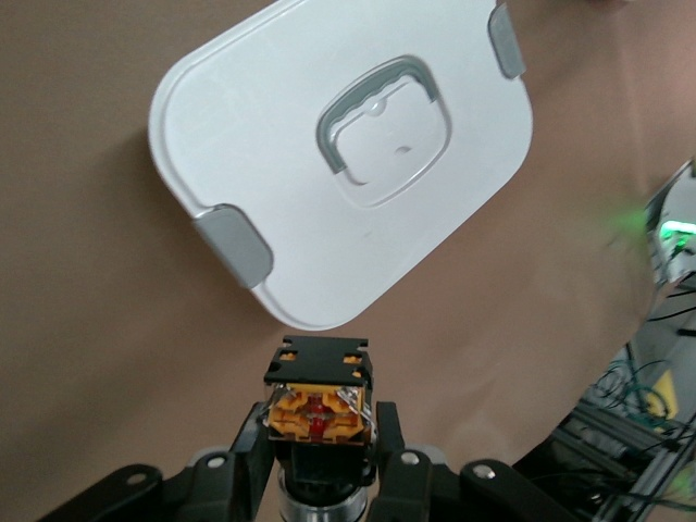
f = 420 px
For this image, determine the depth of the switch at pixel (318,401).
13.6 centimeters.

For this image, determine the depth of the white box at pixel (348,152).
34.7 centimeters.

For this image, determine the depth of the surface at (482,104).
40.4 centimeters.

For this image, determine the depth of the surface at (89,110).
37.7 centimeters.

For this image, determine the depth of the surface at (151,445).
46.2 centimeters.

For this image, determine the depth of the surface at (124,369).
43.4 centimeters.

